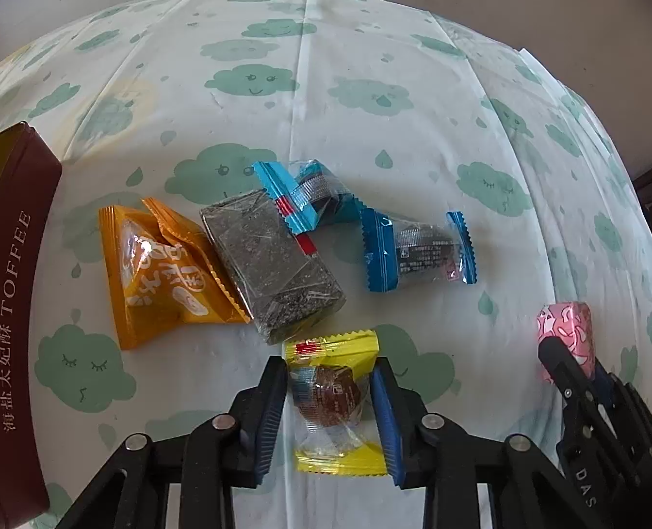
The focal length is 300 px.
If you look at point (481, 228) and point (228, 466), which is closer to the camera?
point (228, 466)

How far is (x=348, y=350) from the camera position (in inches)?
4.46

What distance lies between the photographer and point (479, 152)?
19.8 cm

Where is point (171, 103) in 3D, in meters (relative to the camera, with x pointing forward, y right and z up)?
(0.169, -0.108, 0.116)

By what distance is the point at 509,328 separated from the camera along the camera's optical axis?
5.96 inches

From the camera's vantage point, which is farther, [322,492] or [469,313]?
[469,313]

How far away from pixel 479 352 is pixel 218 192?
165 mm

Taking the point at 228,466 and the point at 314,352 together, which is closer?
the point at 228,466

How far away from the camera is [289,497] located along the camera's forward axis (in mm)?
104

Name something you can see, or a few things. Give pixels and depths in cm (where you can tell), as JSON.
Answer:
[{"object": "yellow candy", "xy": [334, 398], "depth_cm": 10.7}, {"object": "toffee tin", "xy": [1, 328]}, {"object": "crinkly snack wrappers", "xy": [326, 193], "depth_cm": 12.5}]

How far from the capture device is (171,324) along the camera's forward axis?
0.391 ft

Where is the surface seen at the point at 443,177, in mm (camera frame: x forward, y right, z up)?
(180, 76, 58)

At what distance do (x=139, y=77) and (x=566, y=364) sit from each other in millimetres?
359

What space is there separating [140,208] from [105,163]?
0.053 metres

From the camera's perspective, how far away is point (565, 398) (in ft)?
0.358

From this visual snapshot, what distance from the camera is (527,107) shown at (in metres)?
0.255

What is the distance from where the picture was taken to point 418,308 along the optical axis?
14.6 centimetres

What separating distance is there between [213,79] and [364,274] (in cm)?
18.2
